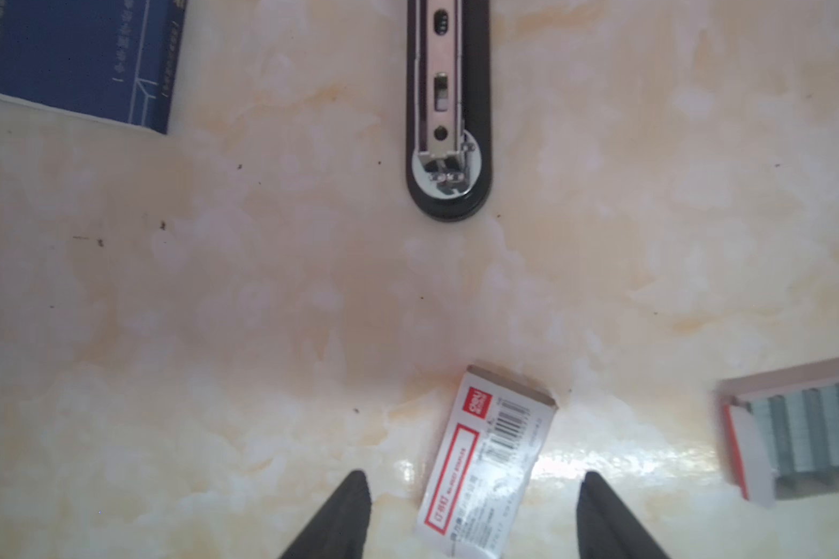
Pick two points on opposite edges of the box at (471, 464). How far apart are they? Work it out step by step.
Physical size ~ 3.8 cm
Opposite edges: (438, 452), (526, 484)
Size in the image = sqrt((526 - 438)**2 + (484 - 452)**2) = 94 px
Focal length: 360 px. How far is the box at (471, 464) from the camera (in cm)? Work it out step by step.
Depth = focal length * physical size / size in the image = 360 * 3.8 / 94 = 14.6 cm
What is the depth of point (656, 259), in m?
0.150
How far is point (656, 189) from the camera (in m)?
0.150
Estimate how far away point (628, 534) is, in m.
0.070
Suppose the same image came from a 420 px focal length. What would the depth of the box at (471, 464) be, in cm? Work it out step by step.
Depth = focal length * physical size / size in the image = 420 * 3.8 / 94 = 17.0 cm
